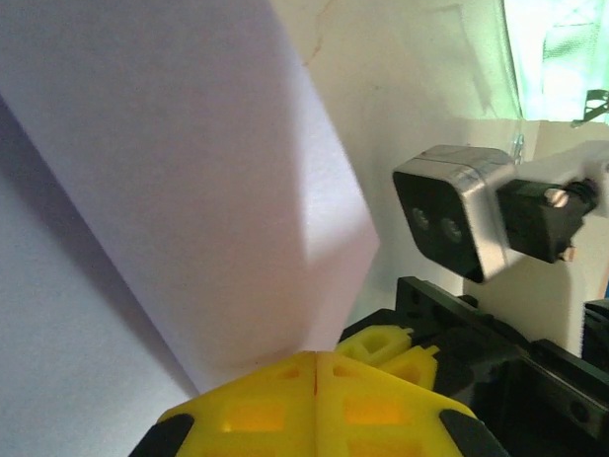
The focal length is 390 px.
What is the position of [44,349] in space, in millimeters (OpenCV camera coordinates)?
(-51, 24, 76)

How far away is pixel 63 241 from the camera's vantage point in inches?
2.97

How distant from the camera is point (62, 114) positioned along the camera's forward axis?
0.065m

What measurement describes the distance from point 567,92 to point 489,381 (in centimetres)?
32.3

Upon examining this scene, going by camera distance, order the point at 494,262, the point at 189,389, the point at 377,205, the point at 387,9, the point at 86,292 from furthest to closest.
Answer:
the point at 377,205, the point at 387,9, the point at 494,262, the point at 189,389, the point at 86,292

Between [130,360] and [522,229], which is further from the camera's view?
[522,229]

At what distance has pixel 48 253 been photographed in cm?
7.4

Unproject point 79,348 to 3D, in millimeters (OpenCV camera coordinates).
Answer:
(-48, 25, 82)

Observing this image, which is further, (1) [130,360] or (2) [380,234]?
(2) [380,234]

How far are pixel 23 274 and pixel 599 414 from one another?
0.149 metres

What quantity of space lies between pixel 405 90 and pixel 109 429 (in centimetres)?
17.4

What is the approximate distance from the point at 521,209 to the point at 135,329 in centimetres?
11.3

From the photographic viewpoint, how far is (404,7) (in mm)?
167

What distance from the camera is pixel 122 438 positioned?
0.095m

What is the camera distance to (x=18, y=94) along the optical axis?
2.46 inches

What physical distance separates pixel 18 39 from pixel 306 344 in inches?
3.17

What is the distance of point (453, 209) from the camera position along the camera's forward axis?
5.03 inches

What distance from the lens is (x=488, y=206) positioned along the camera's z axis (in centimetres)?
12.2

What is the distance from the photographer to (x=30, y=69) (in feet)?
0.203

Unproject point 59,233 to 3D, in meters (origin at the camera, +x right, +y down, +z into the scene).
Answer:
(-0.047, 0.001, 0.074)

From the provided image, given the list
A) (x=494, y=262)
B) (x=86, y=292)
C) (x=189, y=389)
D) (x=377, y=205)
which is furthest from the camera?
(x=377, y=205)

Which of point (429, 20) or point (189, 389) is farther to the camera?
point (429, 20)

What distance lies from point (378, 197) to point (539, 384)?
96 millimetres
